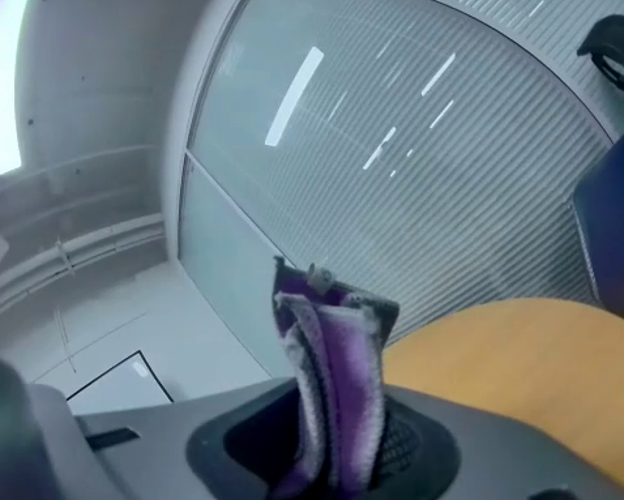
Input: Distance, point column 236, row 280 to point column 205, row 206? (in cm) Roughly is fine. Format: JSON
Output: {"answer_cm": 51}
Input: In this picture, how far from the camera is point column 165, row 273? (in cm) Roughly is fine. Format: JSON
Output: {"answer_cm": 178}
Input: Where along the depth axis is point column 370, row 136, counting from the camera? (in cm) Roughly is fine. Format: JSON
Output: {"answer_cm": 55}
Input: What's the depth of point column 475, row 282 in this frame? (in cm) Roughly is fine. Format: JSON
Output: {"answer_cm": 46}
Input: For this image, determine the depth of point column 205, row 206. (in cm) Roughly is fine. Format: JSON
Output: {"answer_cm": 119}
